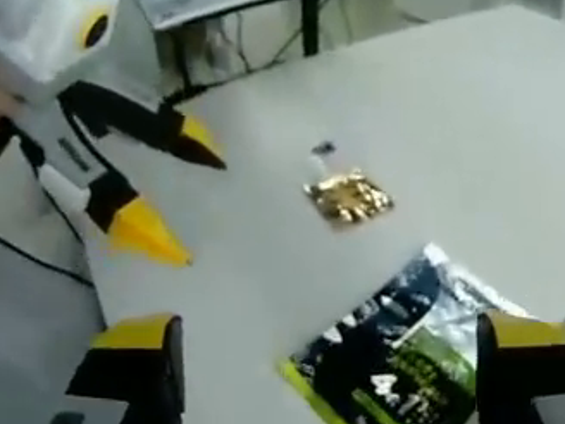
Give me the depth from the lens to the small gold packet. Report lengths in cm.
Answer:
34.3 centimeters.
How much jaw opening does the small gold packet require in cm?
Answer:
6.4 centimeters.
